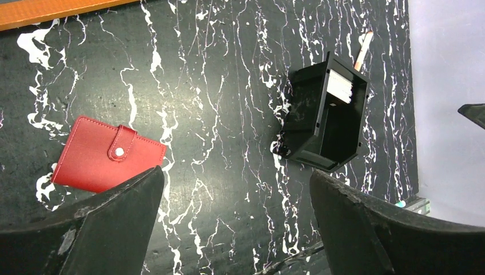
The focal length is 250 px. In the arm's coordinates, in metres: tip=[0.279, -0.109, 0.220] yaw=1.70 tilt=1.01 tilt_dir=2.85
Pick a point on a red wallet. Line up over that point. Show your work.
Red wallet: pixel (106, 154)
Where the gripper would land: (153, 155)
Gap right in the image ≈ -0.053 m
Gap up in the image ≈ 0.002 m
Image right, in the arm's axes = (cos(yaw), sin(yaw)) = (cos(1.70), sin(1.70)) = (-0.129, 0.992)
Image up, in the arm's axes = (-sin(yaw), cos(yaw)) = (-0.992, -0.129)
Move = gap right × image right + gap up × image up = -0.053 × (-0.129, 0.992) + 0.002 × (-0.992, -0.129) = (0.005, -0.053) m
New position = tip + move = (0.279, -0.109) + (0.005, -0.053) = (0.284, -0.162) m
Distance to move = √(0.005² + (-0.053)²) = 0.053 m
Already lined up (within 0.02 m)? 0.053 ≥ 0.02, so no
